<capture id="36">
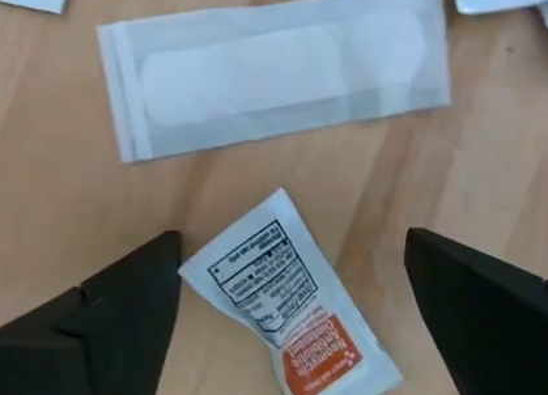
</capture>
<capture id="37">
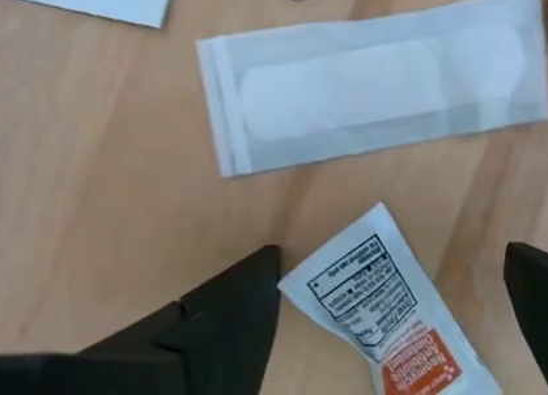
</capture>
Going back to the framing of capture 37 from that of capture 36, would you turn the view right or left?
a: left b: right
a
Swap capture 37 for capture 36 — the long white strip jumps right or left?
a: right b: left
b
